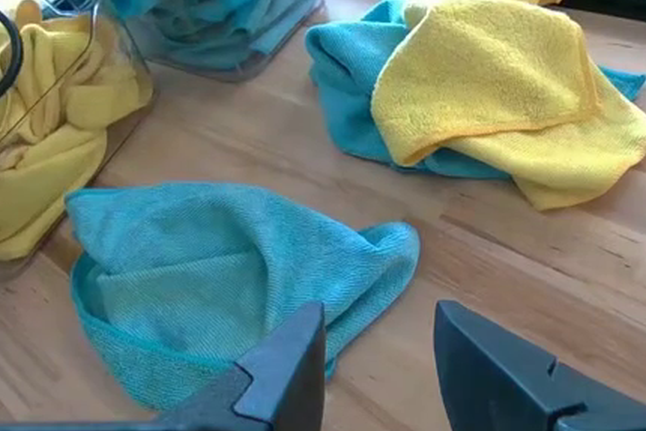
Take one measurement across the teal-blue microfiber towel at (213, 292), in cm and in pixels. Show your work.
Real size ≈ 23.0 cm
Edge pixels: (75, 303), (411, 278)
Apparent size = √((411 − 75)² + (303 − 278)²) = 337 px
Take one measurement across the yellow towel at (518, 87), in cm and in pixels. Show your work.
Real size ≈ 14.4 cm
Edge pixels: (397, 162), (584, 47)
Apparent size = √((584 − 397)² + (162 − 47)²) = 220 px
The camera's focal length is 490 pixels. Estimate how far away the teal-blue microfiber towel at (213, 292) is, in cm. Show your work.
Distance from the camera = focal length × real size ÷ apparent size = 490 × 23.0 ÷ 337 = 33.4 cm
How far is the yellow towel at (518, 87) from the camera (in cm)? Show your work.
Distance from the camera = focal length × real size ÷ apparent size = 490 × 14.4 ÷ 220 = 32.1 cm
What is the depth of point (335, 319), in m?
0.288
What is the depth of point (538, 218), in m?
0.309
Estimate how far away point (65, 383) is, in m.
0.324
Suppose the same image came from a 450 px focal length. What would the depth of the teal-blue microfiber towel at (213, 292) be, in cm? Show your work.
Distance from the camera = focal length × real size ÷ apparent size = 450 × 23.0 ÷ 337 = 30.7 cm
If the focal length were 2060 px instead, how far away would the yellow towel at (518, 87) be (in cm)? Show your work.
Distance from the camera = focal length × real size ÷ apparent size = 2060 × 14.4 ÷ 220 = 134.8 cm
